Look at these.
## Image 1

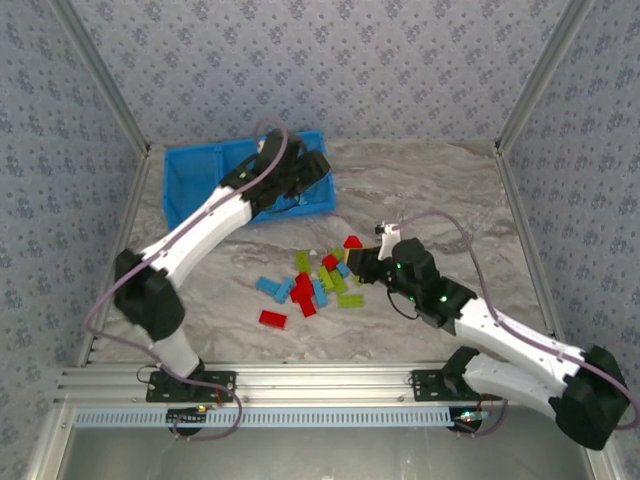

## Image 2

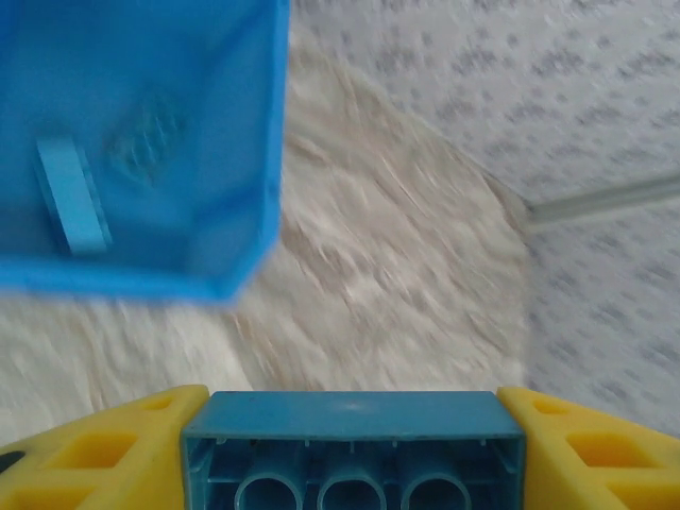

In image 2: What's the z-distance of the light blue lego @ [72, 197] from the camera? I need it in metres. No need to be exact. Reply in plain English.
The distance from the camera to the light blue lego @ [72, 197] comes out to 0.25 metres.
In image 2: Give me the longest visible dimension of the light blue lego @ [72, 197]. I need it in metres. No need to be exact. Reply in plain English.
Judging from the image, the light blue lego @ [72, 197] is about 0.07 metres long.
